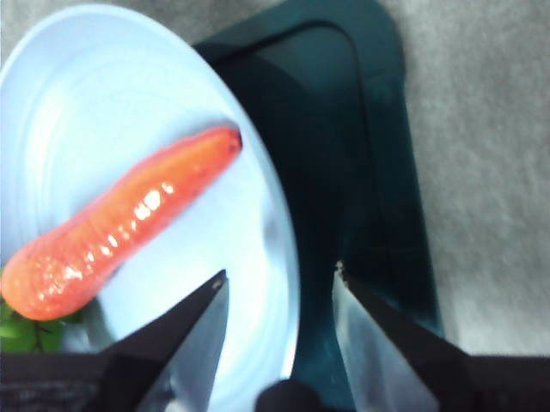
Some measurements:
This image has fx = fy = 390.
To line up with the plate at pixel (104,103), does the gripper go right or left?
(a) right
(b) left
Answer: b
Would a rightward motion of the gripper carry it toward the carrot?
(a) Yes
(b) No
Answer: b
For reaching the plate at pixel (104,103), does the carrot go up or down in the picture?
(a) up
(b) down
Answer: a
